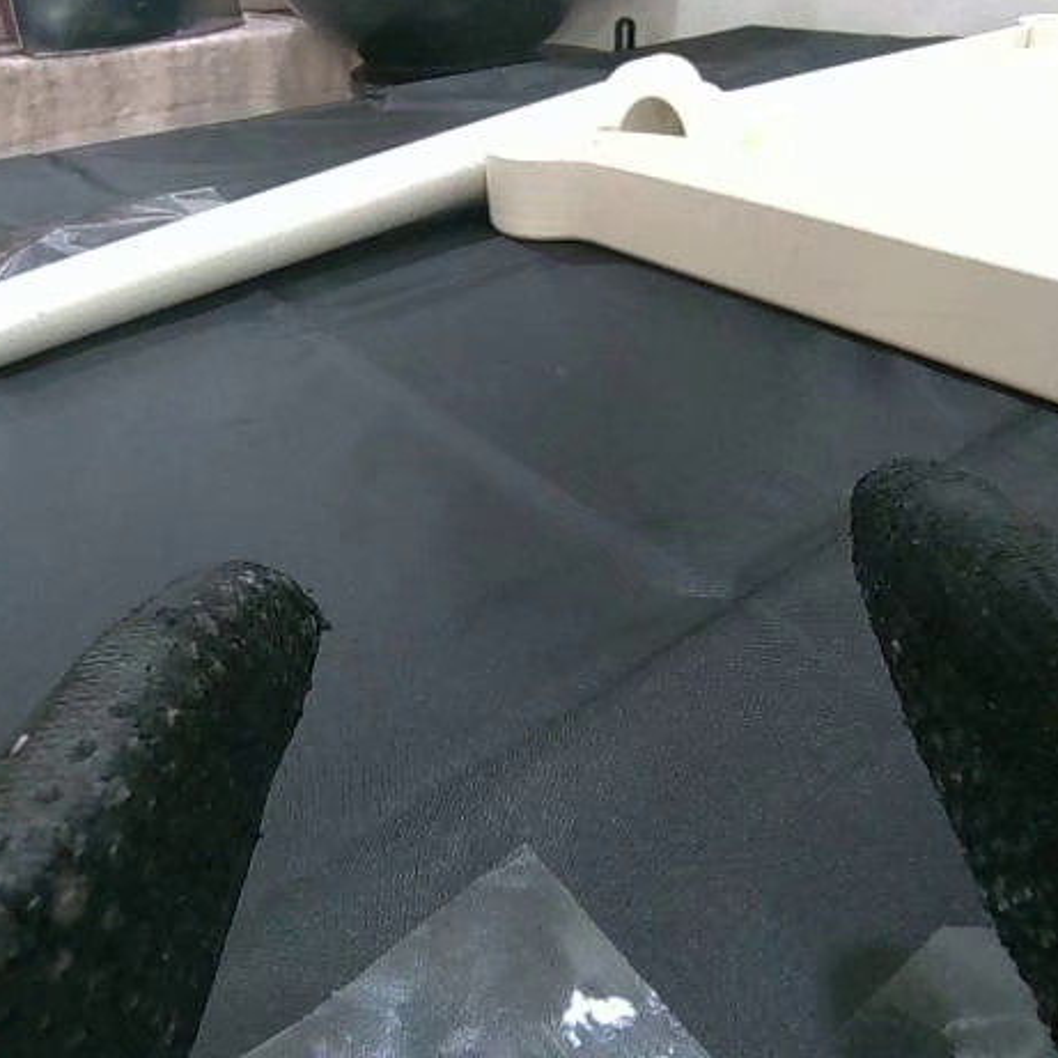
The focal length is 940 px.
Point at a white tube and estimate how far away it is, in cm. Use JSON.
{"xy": [60, 301], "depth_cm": 32.7}
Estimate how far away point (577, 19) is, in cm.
103.7
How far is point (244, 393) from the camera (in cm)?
29.3
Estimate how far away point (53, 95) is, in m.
0.988
